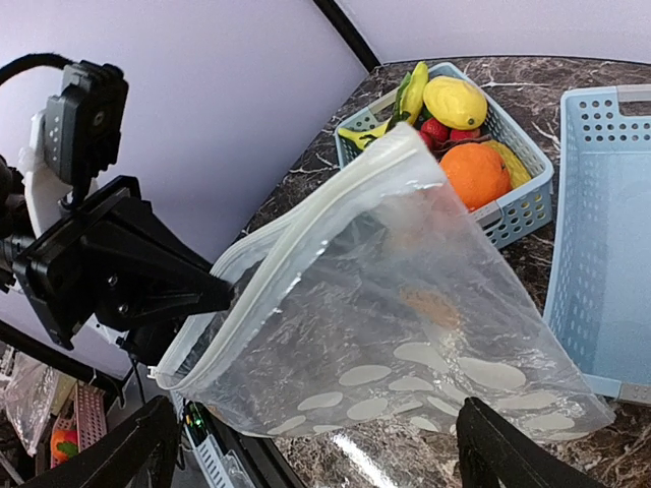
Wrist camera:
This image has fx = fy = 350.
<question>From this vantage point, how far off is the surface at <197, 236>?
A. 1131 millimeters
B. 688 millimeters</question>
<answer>B.</answer>
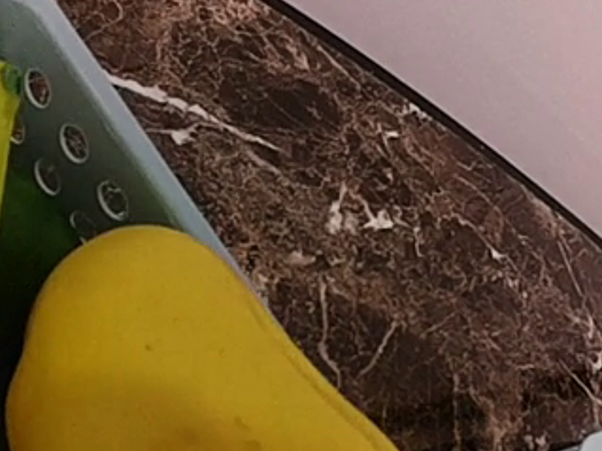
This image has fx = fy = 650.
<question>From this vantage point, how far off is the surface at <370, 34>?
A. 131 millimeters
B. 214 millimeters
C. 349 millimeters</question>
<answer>C.</answer>
